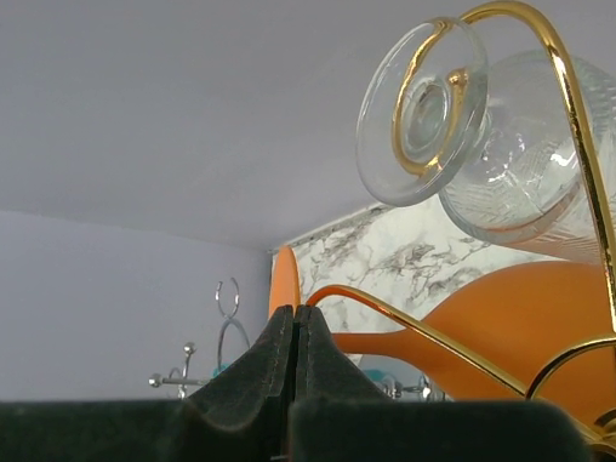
The surface at column 597, row 136 nearer to the lens than the surface at column 129, row 204? Reply YES or NO.
YES.
Depth check: which is nearer the camera, the surface at column 3, row 243 or the surface at column 406, row 80?
The surface at column 406, row 80 is closer.
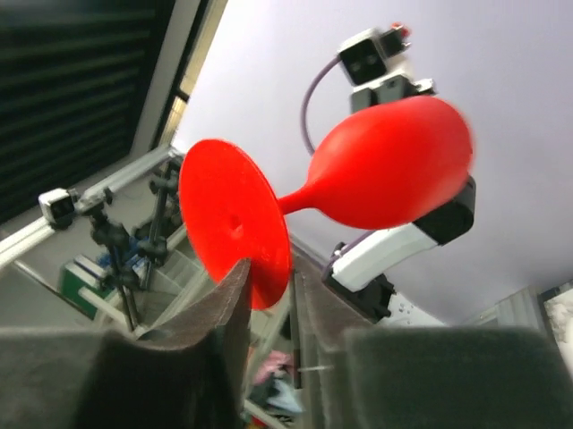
The surface at column 426, row 231 nearer to the lens than the surface at column 555, row 313? Reply YES or NO.
YES.
Depth check: which is nearer the camera, the surface at column 263, row 129 or the surface at column 205, row 24?
The surface at column 263, row 129 is closer.
